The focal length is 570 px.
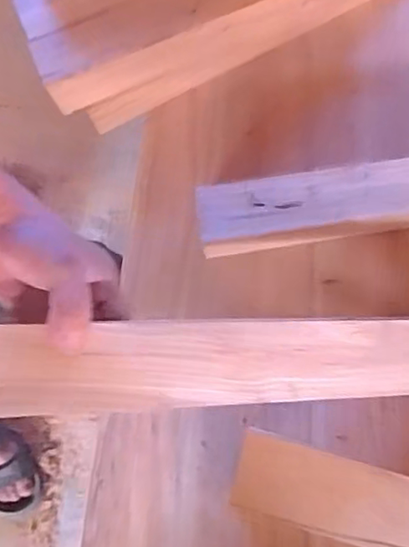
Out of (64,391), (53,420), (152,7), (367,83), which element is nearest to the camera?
(64,391)

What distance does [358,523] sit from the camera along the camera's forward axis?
0.489m

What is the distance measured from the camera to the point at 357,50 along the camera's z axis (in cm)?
65.3

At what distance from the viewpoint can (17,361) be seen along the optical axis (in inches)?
16.28

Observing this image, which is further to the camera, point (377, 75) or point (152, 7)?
point (377, 75)

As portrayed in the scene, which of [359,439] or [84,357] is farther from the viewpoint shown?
[359,439]

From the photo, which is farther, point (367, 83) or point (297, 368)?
point (367, 83)

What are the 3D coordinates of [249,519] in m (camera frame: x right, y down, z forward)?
(0.044, 0.216, 0.562)

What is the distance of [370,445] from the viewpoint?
0.562 metres

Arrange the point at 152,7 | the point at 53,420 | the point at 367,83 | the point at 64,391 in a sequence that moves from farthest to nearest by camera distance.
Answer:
1. the point at 53,420
2. the point at 367,83
3. the point at 152,7
4. the point at 64,391

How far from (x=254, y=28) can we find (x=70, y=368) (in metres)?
0.400

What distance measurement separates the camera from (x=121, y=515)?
0.577 meters

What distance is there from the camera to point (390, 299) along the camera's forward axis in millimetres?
598

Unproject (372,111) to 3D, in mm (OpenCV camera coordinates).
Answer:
(201, -192, 642)

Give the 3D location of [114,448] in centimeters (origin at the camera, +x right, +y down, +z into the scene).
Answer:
(-8.2, 16.0, 59.3)

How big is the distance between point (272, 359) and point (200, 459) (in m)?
0.176

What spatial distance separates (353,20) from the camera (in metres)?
0.658

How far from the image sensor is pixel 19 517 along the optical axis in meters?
1.167

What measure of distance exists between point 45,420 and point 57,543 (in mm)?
204

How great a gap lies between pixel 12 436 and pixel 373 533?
0.862 meters

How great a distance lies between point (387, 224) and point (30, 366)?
35.9 cm

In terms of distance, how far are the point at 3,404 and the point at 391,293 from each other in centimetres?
38.3

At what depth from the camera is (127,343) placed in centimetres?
42.6
